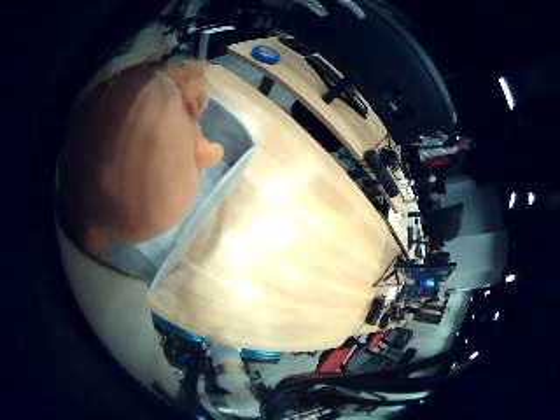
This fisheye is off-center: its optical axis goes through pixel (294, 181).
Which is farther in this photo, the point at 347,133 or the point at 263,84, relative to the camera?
the point at 263,84

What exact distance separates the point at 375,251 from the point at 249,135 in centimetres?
74.5

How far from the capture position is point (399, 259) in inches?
31.56

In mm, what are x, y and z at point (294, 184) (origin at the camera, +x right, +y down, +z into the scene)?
(10, -22, 405)

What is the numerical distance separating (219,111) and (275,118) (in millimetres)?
271

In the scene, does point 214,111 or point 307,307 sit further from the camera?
point 307,307

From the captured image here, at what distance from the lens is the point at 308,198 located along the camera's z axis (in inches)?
16.56

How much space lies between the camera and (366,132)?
23.32 inches

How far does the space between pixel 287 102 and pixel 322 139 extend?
99.2 cm

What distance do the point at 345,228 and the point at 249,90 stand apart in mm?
635

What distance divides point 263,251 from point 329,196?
29.2cm

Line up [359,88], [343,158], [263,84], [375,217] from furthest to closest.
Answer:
[343,158], [263,84], [375,217], [359,88]

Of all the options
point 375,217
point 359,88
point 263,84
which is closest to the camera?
point 359,88

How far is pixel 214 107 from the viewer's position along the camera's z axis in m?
0.177

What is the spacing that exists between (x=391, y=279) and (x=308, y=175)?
1.071 m

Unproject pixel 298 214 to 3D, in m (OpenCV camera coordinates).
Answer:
(0.021, 0.069, 0.392)

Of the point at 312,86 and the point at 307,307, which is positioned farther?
the point at 312,86

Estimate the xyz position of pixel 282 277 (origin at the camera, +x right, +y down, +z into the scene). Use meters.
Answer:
(-0.025, 0.242, 0.331)

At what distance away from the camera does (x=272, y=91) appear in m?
1.397

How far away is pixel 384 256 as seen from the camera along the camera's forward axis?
697 mm

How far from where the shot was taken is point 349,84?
39.1cm

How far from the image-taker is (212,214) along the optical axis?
11.04 inches

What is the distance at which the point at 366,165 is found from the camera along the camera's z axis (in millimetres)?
533
